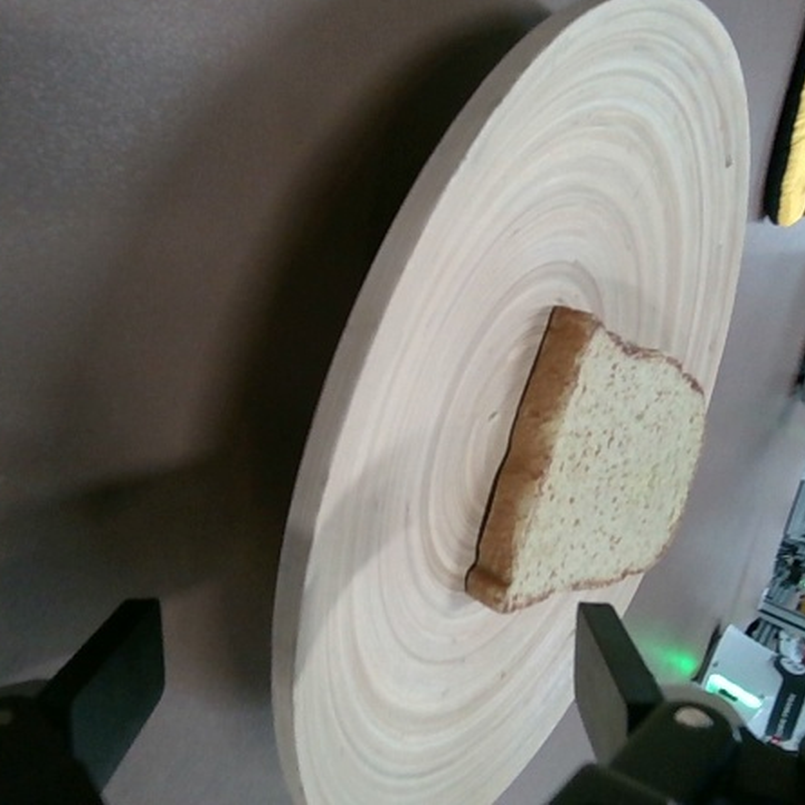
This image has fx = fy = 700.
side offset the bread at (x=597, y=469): right: 8.9 cm
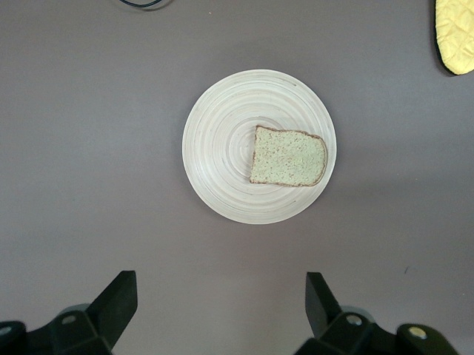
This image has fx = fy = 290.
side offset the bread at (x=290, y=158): right: 11.1 cm
